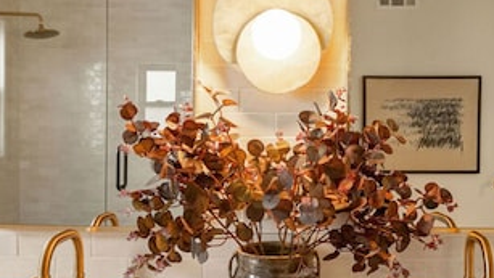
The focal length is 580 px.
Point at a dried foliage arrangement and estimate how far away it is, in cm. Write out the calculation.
Location: (277, 188)
Opposite edges: (129, 192), (454, 204)
Apparent size = √((454 - 129)² + (204 - 192)²) = 325 px
Real size ≈ 58.0 cm
Depth = focal length × real size / apparent size = 580 × 58.0 / 325 = 103.5 cm
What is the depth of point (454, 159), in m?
1.244
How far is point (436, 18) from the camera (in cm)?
123.7
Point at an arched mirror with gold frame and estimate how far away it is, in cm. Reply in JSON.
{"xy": [470, 24], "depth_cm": 123.6}
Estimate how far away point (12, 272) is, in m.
1.273
